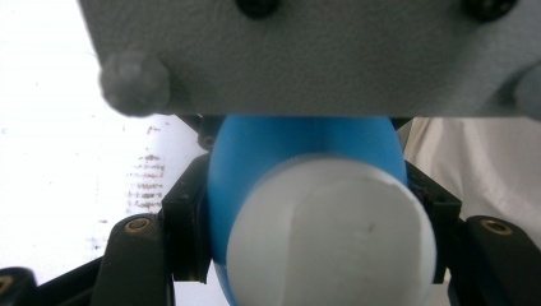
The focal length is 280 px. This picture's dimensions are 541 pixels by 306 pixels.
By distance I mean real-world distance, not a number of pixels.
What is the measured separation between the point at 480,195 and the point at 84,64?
51.6 centimetres

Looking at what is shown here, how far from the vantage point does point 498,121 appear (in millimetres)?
342

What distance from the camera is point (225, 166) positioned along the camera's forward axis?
0.270ft

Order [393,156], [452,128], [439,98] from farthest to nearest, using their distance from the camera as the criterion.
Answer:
[452,128] → [393,156] → [439,98]

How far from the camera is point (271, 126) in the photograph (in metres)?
0.078

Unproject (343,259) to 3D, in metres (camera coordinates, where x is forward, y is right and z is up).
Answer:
(0.057, 0.015, -0.022)

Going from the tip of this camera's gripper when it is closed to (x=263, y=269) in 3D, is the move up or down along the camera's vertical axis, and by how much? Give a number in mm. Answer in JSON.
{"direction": "down", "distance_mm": 18}

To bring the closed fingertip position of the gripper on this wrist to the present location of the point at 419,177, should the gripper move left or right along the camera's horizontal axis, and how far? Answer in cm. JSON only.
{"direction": "right", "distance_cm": 4.2}

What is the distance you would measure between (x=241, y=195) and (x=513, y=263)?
67 millimetres

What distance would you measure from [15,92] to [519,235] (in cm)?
45.0

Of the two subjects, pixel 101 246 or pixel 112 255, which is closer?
pixel 112 255

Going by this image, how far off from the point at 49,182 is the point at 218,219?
1.128ft

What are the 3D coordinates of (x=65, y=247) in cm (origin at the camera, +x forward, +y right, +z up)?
(32.5, -24.2, -11.2)

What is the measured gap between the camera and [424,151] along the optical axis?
1.390 ft

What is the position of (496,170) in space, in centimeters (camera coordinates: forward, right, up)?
(34.0, 28.0, -2.1)

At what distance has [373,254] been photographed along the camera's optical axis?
0.057 metres

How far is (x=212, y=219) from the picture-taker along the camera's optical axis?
0.279ft

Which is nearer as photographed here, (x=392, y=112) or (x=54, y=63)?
(x=392, y=112)

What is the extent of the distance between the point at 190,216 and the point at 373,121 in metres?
0.059

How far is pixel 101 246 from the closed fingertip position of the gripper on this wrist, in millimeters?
316

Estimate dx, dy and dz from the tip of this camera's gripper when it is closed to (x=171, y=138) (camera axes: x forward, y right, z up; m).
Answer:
(0.213, -0.126, 0.025)

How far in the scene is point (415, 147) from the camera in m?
0.444

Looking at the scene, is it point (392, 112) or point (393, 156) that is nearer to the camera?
point (392, 112)

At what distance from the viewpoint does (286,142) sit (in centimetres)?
7.6

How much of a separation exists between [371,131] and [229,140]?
0.042m

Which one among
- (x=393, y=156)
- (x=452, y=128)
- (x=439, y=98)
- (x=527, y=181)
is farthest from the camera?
(x=452, y=128)

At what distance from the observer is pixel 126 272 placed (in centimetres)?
6.1
